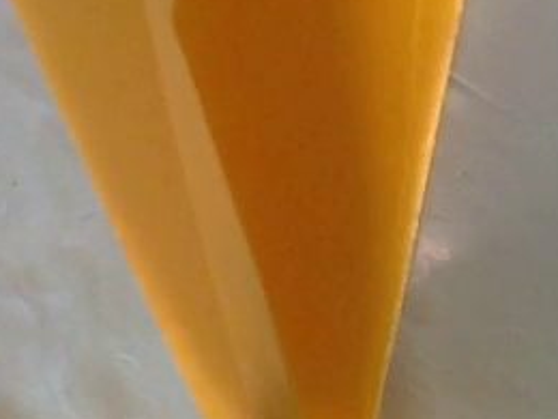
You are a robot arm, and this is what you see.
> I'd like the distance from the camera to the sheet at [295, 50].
8.1 centimetres
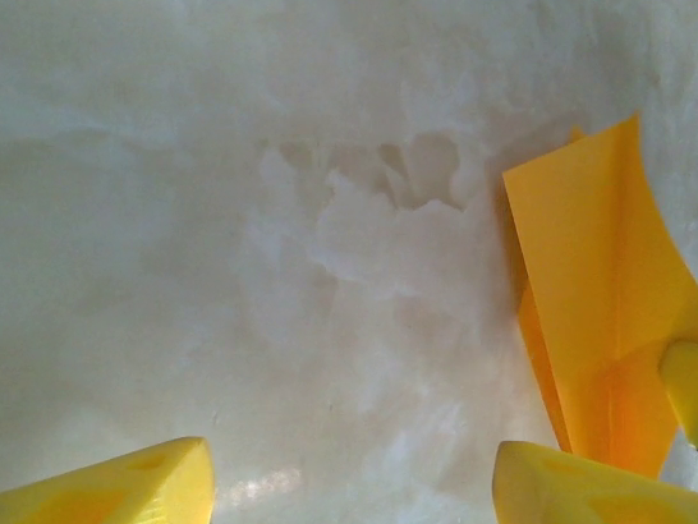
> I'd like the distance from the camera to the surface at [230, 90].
12.6 centimetres
